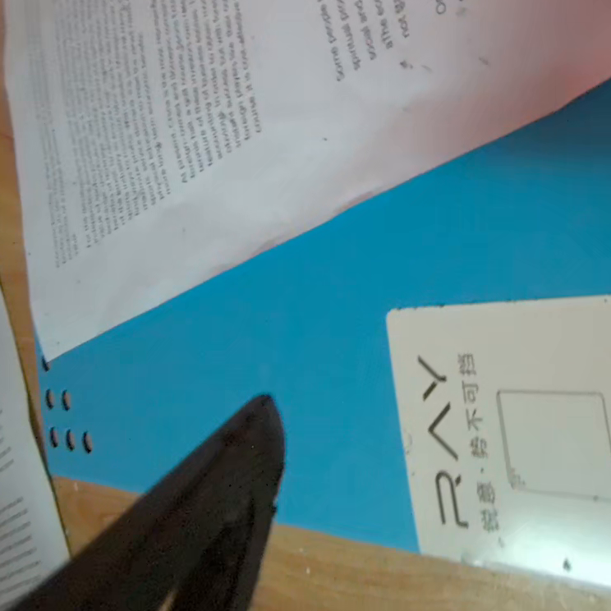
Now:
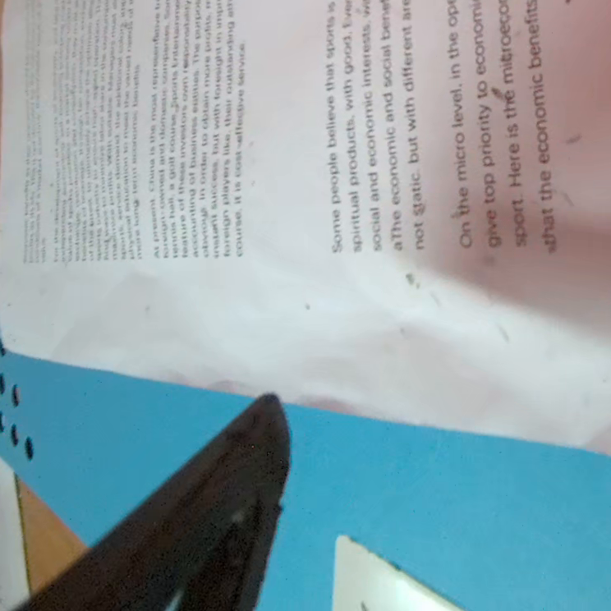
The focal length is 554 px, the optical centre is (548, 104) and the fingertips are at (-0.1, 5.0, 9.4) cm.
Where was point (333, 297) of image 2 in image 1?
[345, 118]
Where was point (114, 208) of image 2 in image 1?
[138, 164]
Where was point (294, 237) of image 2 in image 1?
[303, 89]
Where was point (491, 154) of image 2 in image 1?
out of view
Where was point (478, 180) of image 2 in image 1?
out of view
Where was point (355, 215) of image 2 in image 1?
[350, 42]
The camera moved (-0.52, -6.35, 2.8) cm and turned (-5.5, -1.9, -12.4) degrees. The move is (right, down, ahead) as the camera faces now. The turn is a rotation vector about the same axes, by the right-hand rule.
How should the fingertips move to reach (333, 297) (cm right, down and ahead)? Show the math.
In image 1: (345, 118)
Lens distortion: small
Corrected for the turn = (345, 118) rotated by (5.5, 1.9, 12.4) degrees = (372, 24)
Parallax in y = 24 - 297 = -273 px
Pixels from centre = 24 - 104 = -80 px
Depth = (focal length * move down - pixels from centre * move ahead) / parallax = (554 * (-6.35) - (-80) * 2.8) / (-273) = (-3517.9 - (-224)) / (-273) = -3293.9 / (-273) = 12.1 cm
Right of the camera: about -4.7 cm
Down from the camera: about 4.0 cm
Offset = (right, down, depth) - fingertips = (-4.7, 4.0, 12.1) - (-0.1, 5.0, 9.4) = (-4.6, -1.0, 2.7) cm
Would the fingertips close on that exact spot? no
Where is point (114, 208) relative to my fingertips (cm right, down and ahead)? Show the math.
In image 1: (138, 164)
Lens distortion: small
Corrected for the turn = (138, 164) rotated by (5.5, 1.9, 12.4) degrees = (167, 25)
Parallax in y = 25 - 208 = -183 px
Pixels from centre = 25 - 104 = -79 px
Depth = (focal length * move down - pixels from centre * move ahead) / parallax = (554 * (-6.35) - (-79) * 2.8) / (-183) = (-3517.9 - (-221.2)) / (-183) = -3296.7 / (-183) = 18.0 cm
Right of the camera: about -14.1 cm
Down from the camera: about 3.2 cm
Offset = (right, down, depth) - fingertips = (-14.1, 3.2, 18.0) - (-0.1, 5.0, 9.4) = (-14.0, -1.8, 8.6) cm
Would the fingertips close on that exact spot? no
